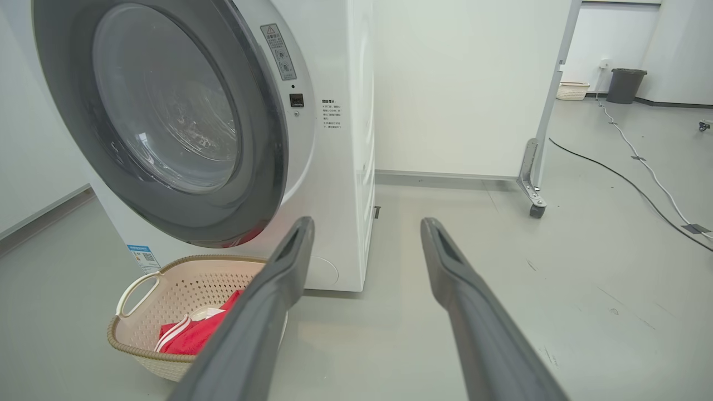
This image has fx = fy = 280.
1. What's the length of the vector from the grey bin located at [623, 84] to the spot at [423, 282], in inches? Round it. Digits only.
128
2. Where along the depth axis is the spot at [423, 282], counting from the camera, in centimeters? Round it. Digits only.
70
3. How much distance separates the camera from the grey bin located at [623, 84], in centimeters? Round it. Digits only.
242
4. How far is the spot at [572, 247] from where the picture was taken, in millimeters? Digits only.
782
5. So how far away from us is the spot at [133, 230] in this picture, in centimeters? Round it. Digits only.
61
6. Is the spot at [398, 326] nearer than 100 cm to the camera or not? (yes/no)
Yes.
